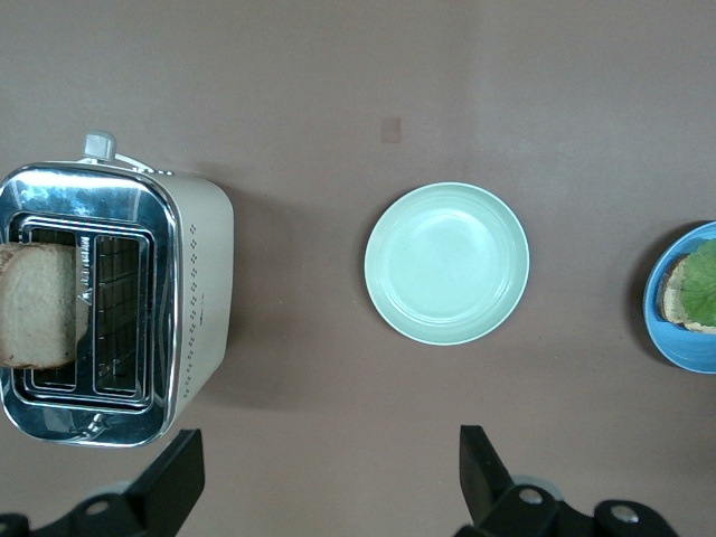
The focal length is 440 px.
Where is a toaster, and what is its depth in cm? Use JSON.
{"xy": [150, 232], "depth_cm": 34.9}
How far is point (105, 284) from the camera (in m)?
0.36
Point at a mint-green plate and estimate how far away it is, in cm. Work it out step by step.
Position in the image: (445, 252)
Endpoints: (365, 264), (528, 264)
Size in the image = 528 - 365 = 163 px
Real size ≈ 19.8 cm
Distance from the camera = focal length × real size / size in the image = 440 × 19.8 / 163 = 53.4 cm
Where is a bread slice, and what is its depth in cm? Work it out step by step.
Position in the image: (38, 297)
Endpoints: (38, 244), (38, 368)
Size in the image = 368 - 244 = 124 px
Real size ≈ 10.0 cm
Distance from the camera = focal length × real size / size in the image = 440 × 10.0 / 124 = 35.5 cm
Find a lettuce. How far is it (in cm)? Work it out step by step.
Position in the image: (699, 265)
Endpoints: (698, 247), (698, 321)
Size in the image = 321 - 247 = 74 px
Real size ≈ 9.0 cm
Distance from the camera = focal length × real size / size in the image = 440 × 9.0 / 74 = 53.5 cm
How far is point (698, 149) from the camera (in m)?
0.52
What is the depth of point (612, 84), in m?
0.51
